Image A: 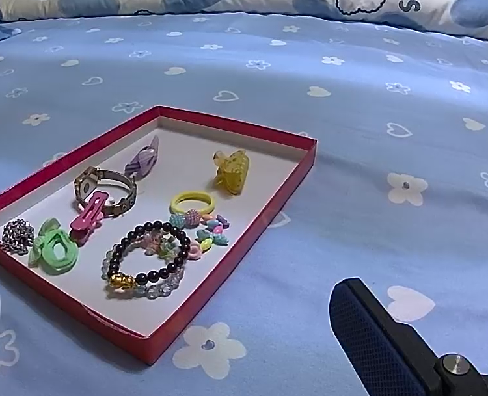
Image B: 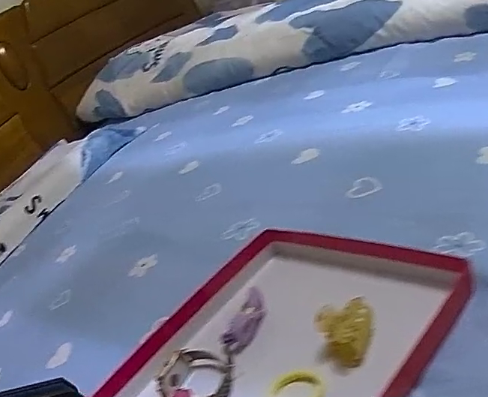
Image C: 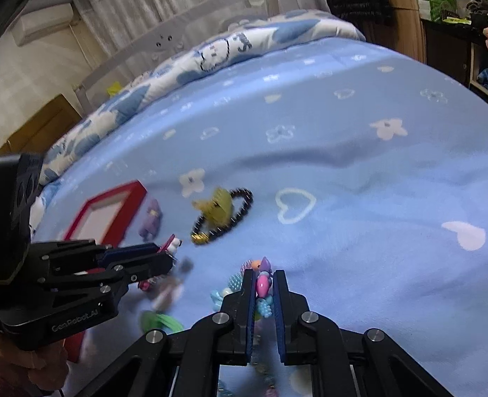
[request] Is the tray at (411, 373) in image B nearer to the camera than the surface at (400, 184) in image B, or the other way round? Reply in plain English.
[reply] The tray at (411, 373) in image B, I think.
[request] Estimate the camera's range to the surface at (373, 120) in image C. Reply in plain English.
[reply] 22.0 cm from the camera.
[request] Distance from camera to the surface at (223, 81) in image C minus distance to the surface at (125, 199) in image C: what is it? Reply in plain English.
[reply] About 34.5 cm further away.
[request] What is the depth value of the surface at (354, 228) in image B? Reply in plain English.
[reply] The camera is 42.4 cm from the surface at (354, 228) in image B.
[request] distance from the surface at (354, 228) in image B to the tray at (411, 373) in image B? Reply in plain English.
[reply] About 19.6 cm apart.
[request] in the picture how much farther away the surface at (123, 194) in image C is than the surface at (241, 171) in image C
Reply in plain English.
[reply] It's 8.9 cm farther away.
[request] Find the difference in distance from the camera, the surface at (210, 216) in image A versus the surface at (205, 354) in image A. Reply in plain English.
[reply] Roughly 11.3 cm farther from the camera.
